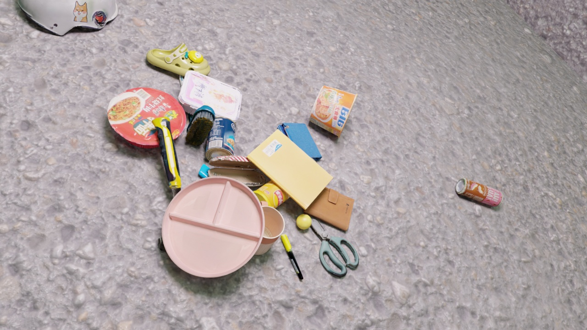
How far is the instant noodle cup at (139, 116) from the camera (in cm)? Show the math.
Edge pixels: (107, 116), (186, 116)
Actual size parallel to the image plane ≈ 20.8 cm
Size in the image = 186 − 107 = 79 px
Focal length ≈ 420 px
Distance = focal length × actual size / size in the image = 420 × 20.8 / 79 = 110.6 cm
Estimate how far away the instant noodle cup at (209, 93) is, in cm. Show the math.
Edge pixels: (180, 90), (241, 102)
Actual size parallel to the image plane ≈ 17.9 cm
Size in the image = √((241 − 180)² + (102 − 90)²) = 62 px
Distance = focal length × actual size / size in the image = 420 × 17.9 / 62 = 121.3 cm
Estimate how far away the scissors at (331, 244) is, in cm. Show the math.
Edge pixels: (311, 226), (359, 258)
Actual size parallel to the image plane ≈ 15.4 cm
Size in the image = √((359 − 311)² + (258 − 226)²) = 58 px
Distance = focal length × actual size / size in the image = 420 × 15.4 / 58 = 111.5 cm
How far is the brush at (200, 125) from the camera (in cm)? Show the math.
Edge pixels: (208, 105), (193, 145)
Actual size parallel to the image plane ≈ 11.2 cm
Size in the image = √((208 − 193)² + (145 − 105)²) = 43 px
Distance = focal length × actual size / size in the image = 420 × 11.2 / 43 = 109.4 cm
